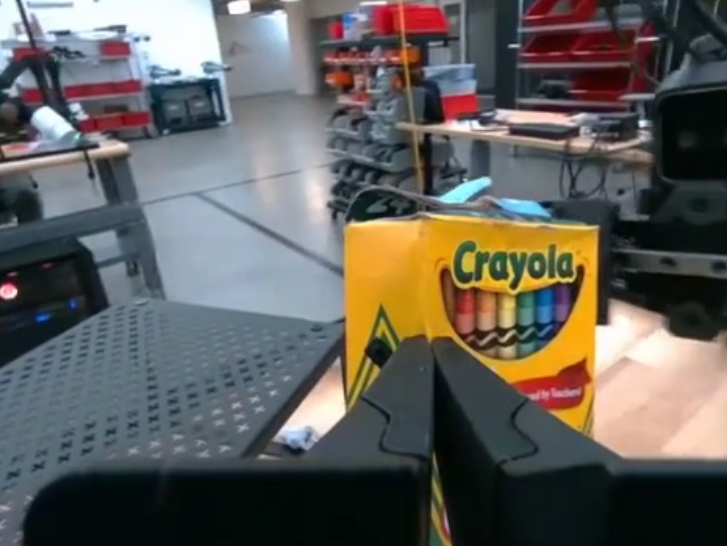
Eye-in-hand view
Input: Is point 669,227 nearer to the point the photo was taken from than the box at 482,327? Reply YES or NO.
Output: NO.
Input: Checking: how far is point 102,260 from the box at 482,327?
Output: About 304.7 cm.
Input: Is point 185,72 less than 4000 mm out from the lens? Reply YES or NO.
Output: NO.
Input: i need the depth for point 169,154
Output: I'd say 570.7 cm.
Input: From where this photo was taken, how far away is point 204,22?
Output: Point 204,22 sits about 565.0 cm away.
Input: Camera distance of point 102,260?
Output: Estimated at 280.0 cm.
